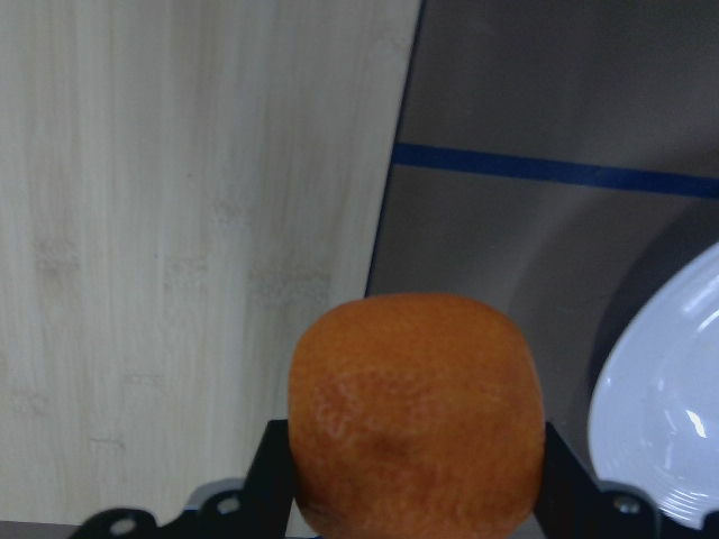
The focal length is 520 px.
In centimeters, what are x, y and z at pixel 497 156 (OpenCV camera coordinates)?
(6.3, -5.3, 24.6)

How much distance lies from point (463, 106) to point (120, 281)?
0.170 meters

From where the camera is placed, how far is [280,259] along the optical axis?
0.229 metres

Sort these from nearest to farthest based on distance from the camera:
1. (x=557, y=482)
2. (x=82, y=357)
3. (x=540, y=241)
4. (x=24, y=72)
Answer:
1. (x=557, y=482)
2. (x=24, y=72)
3. (x=82, y=357)
4. (x=540, y=241)

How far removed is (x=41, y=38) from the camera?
0.192 meters

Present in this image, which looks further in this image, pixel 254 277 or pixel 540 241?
pixel 540 241

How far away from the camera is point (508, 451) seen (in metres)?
0.129

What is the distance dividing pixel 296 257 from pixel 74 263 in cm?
9.5

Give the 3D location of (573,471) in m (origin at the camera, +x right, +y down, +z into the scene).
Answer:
(0.050, 0.048, 0.123)

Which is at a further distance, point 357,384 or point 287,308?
point 287,308

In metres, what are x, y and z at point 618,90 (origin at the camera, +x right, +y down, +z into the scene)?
(0.117, -0.082, 0.238)

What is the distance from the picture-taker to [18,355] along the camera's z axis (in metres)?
0.237

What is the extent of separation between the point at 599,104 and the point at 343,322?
0.568ft

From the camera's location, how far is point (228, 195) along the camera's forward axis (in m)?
0.217

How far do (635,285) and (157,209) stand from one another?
0.780 feet

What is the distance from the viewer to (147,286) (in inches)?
9.01

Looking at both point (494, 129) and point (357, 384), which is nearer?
point (357, 384)

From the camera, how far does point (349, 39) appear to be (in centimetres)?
20.0

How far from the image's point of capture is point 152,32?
0.194 meters

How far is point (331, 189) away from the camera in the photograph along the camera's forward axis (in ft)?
0.724

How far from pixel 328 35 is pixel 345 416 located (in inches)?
5.68

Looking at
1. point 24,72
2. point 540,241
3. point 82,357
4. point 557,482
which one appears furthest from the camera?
point 540,241

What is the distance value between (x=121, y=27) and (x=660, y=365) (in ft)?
0.950
